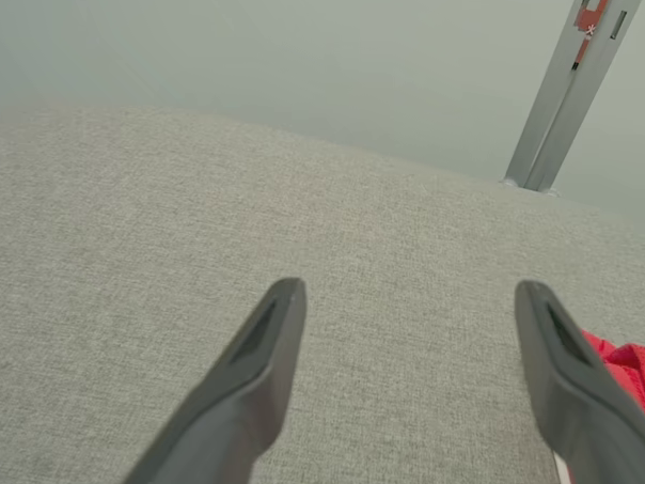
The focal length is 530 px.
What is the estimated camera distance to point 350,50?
711 millimetres

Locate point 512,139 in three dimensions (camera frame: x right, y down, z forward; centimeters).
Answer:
(27.5, -15.0, 73.6)

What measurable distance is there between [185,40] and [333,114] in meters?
0.22

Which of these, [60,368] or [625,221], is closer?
[60,368]

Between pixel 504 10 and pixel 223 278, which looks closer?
pixel 223 278

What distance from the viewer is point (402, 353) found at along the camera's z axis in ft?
0.86

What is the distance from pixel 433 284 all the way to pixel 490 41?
0.49 m

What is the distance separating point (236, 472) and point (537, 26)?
71.5 centimetres

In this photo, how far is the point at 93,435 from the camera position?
0.21 metres

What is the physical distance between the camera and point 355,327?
272mm

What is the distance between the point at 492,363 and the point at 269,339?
0.679 feet

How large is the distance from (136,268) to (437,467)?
184mm

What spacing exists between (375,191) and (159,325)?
19.6 centimetres

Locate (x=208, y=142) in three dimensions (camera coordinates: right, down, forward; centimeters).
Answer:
(-8.8, -7.8, 42.8)

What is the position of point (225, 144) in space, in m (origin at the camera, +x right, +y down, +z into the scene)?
(-0.075, -0.077, 0.429)

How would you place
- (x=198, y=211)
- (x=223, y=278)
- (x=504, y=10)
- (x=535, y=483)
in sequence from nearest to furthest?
(x=535, y=483) → (x=223, y=278) → (x=198, y=211) → (x=504, y=10)

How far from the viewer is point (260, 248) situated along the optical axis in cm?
31.6

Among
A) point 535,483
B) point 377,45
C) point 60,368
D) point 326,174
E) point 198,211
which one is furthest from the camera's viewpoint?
point 377,45

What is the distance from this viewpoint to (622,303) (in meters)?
0.32

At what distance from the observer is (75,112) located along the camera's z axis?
44.6 cm

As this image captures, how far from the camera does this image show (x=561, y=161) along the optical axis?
0.74 m

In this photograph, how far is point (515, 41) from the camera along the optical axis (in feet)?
2.18
